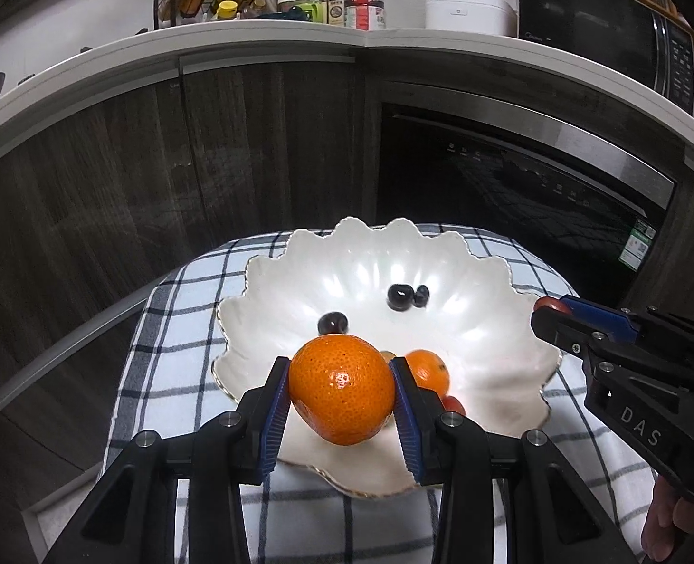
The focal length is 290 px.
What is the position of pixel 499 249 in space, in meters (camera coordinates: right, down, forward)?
(0.234, -0.051, 0.404)

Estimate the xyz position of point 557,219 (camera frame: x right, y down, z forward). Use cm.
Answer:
(37.2, -11.3, 40.7)

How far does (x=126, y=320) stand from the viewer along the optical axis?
39.0 centimetres

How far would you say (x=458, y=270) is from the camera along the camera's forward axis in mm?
308

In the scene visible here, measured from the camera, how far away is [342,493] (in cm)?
17.2

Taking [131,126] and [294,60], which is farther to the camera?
[294,60]

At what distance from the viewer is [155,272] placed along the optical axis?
412 millimetres

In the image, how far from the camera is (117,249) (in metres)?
0.341

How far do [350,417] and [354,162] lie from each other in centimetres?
64.2

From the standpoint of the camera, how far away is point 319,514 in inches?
6.25

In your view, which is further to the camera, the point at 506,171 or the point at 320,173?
the point at 320,173

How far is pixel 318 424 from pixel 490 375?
0.669 feet

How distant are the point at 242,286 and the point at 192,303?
0.065 m

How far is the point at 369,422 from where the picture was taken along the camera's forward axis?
0.093 meters

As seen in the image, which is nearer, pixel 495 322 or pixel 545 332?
pixel 545 332

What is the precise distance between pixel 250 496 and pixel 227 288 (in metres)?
0.242

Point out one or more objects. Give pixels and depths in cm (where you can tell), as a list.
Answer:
- black dishwasher door (534, 186): 41.4 cm
- checked cloth (192, 309): 30.6 cm
- white countertop (296, 33)
- white scalloped bowl (477, 309): 28.9 cm

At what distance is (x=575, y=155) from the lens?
327 millimetres
